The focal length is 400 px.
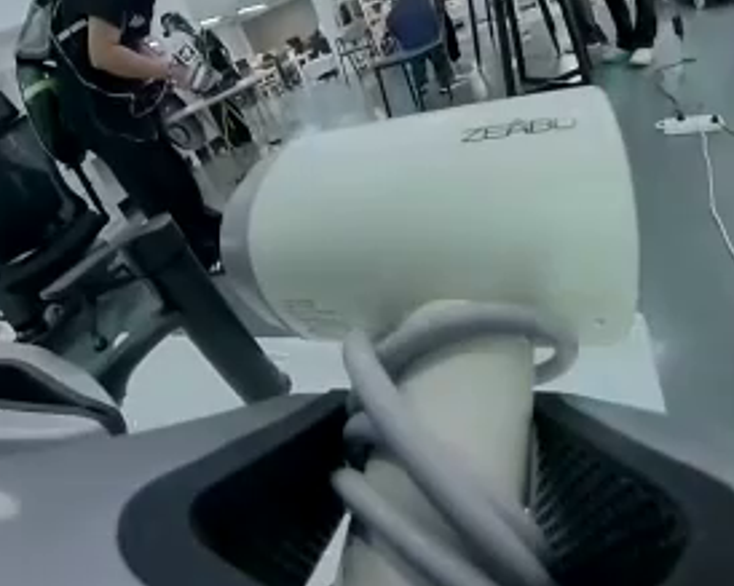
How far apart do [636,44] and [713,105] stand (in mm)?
992

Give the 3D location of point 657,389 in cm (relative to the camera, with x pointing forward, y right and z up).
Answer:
(21.1, 17.1, -6.7)

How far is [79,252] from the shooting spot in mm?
1546

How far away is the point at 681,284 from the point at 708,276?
67 millimetres

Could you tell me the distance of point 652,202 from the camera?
37.60 inches

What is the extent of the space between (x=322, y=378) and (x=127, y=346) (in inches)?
5.85

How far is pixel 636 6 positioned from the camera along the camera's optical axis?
62.28 inches

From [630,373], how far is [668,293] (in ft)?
2.338

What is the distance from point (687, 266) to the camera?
0.760m

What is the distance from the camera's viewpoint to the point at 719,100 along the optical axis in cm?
112.8

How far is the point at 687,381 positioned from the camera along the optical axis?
60.4 cm

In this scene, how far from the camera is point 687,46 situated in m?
1.632

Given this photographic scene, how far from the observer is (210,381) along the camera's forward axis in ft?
1.325

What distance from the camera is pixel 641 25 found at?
1.628 m

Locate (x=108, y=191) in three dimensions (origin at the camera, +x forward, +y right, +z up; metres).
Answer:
(3.363, -2.352, 0.800)

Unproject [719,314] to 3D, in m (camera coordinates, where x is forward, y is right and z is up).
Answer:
(0.645, 0.699, -0.082)

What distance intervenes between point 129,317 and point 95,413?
188.4 cm
